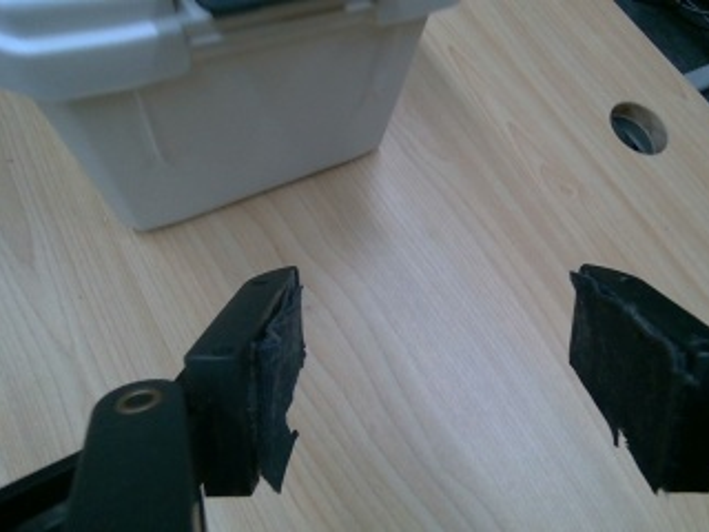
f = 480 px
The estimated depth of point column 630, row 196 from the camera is 32.3 centimeters.
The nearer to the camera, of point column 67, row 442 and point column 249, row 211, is point column 67, row 442.
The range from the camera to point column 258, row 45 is 18.3 centimeters.
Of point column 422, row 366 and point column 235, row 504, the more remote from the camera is point column 422, row 366.
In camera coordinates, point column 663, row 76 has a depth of 37.7 centimeters.
